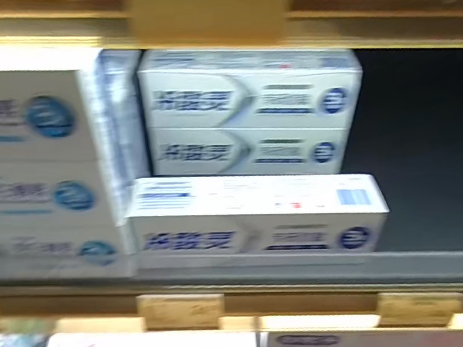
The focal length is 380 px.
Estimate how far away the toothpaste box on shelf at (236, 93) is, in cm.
36.1
